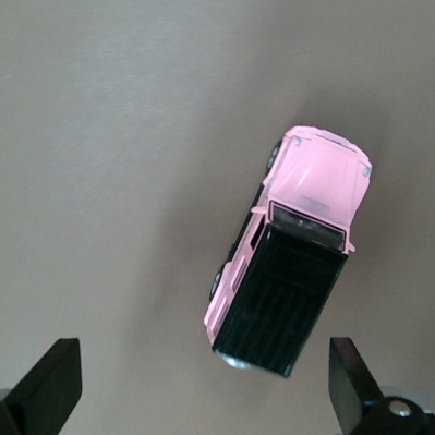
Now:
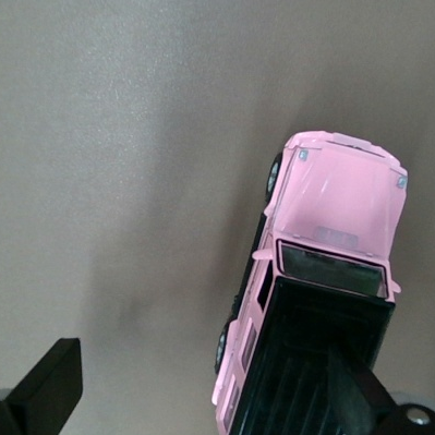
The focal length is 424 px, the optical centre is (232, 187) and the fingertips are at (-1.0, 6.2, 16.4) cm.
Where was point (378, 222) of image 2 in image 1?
[345, 199]
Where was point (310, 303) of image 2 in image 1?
[288, 246]
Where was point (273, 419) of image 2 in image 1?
[250, 326]
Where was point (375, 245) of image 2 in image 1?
[341, 215]
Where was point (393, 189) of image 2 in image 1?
[359, 176]
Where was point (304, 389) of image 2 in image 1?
[276, 307]
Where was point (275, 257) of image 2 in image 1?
[267, 212]
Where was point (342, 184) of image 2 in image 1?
[323, 167]
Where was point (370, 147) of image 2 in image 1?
[347, 144]
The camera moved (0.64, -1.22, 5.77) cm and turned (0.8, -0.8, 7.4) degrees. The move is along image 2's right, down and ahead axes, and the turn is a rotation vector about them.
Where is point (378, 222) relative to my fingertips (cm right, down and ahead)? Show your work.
In image 1: (345, 199)
Lens distortion: small
With the camera's turn undone = (345, 199) rotated by (-0.8, 0.8, -7.4) degrees = (352, 190)
Shift in y = 190 − 222 = -32 px
Pixels from centre = 190 − 187 = 3 px
Depth = (focal length × move down − pixels from centre × move ahead) ÷ shift = (424 × (-1.22) − 3 × 5.77) ÷ (-32) = (-517.28 − 17.31) ÷ (-32) = -534.59 ÷ (-32) = 16.7 cm
Right of the camera = (x − centre x) × depth ÷ focal length = (378 − 232) × 16.7 ÷ 424 = 5.8 cm
Down from the camera = (y − centre y) × depth ÷ focal length = (222 − 187) × 16.7 ÷ 424 = 1.4 cm
From the fingertips = (right, down, depth) − fingertips = (5.8, 1.4, 16.7) − (-1.0, 6.2, 16.4) = (6.8, -4.8, 0.3) cm
Would the fingertips close on that exact spot? no
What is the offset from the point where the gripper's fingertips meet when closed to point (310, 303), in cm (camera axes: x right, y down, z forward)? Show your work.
In image 1: (288, 246)
Lens distortion: small
With the camera's turn undone = (288, 246) rotated by (-0.8, 0.8, -7.4) degrees = (302, 244)
Shift in y = 244 − 303 = -59 px
Pixels from centre = 244 − 187 = 57 px
Depth = (focal length × move down − pixels from centre × move ahead) ÷ shift = (424 × (-1.22) − 57 × 5.77) ÷ (-59) = (-517.28 − 328.89) ÷ (-59) = -846.17 ÷ (-59) = 14.3 cm
Right of the camera = (x − centre x) × depth ÷ focal length = (310 − 232) × 14.3 ÷ 424 = 2.6 cm
Down from the camera = (y − centre y) × depth ÷ focal length = (303 − 187) × 14.3 ÷ 424 = 3.9 cm
From the fingertips = (right, down, depth) − fingertips = (2.6, 3.9, 14.3) − (-1.0, 6.2, 16.4) = (3.6, -2.3, -2.1) cm
Would the fingertips close on that exact spot? no
